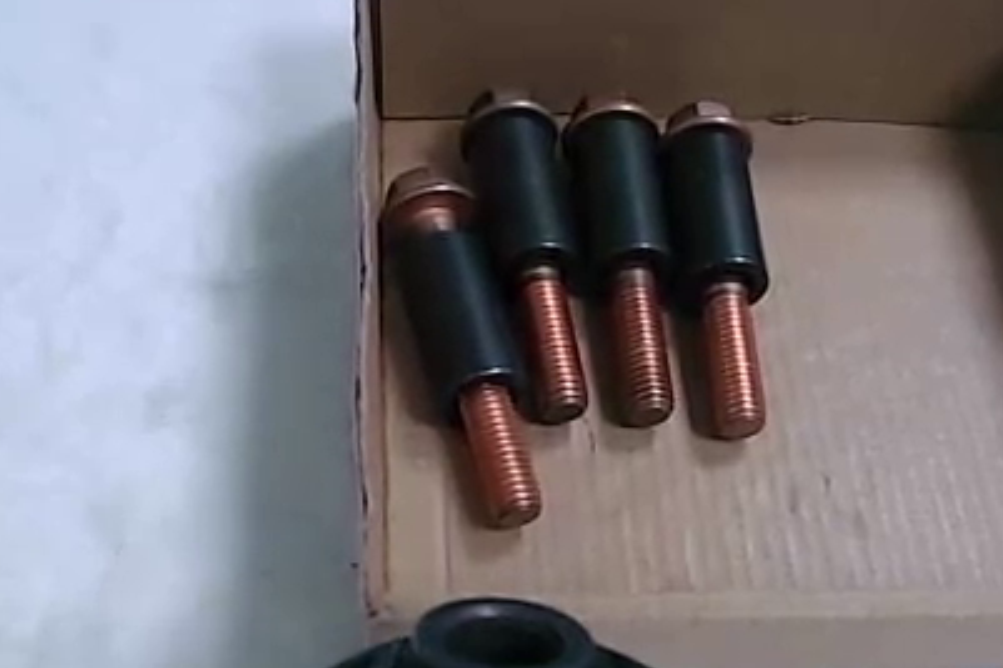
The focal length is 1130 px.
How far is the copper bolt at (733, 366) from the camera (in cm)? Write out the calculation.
Real span ~ 3.2 cm
Edges: (724, 281), (741, 438)
Span in the image = sqrt((741 - 724)**2 + (438 - 281)**2) = 158 px
Depth = focal length * real span / span in the image = 1130 * 3.2 / 158 = 22.9 cm
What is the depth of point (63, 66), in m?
0.250
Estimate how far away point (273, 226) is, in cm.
23.3
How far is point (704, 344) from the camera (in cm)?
21.8
